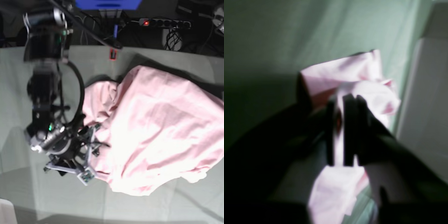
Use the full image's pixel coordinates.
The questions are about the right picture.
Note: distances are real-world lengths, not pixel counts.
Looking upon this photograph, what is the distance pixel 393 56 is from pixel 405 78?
0.164m

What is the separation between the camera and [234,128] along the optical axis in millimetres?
174

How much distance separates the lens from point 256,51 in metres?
0.169

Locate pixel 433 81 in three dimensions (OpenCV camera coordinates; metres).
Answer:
(0.377, -0.116, 0.637)

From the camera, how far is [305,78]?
8.79 inches

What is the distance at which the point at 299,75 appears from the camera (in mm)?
219

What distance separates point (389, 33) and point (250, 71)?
0.318m

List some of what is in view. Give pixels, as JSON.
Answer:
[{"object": "t-shirt", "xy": [359, 87]}]

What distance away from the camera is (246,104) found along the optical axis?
178 millimetres

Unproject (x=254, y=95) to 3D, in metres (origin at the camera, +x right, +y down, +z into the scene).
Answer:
(-0.085, -0.017, 0.181)

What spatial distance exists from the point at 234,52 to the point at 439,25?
0.632 metres

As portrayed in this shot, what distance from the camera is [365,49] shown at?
31.6 centimetres

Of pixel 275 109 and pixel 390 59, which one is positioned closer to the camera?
pixel 275 109

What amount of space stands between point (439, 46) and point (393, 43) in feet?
0.925

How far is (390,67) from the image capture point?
440 mm

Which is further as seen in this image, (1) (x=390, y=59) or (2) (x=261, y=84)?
(1) (x=390, y=59)

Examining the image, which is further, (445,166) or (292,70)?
(445,166)

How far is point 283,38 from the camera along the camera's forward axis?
0.186 m
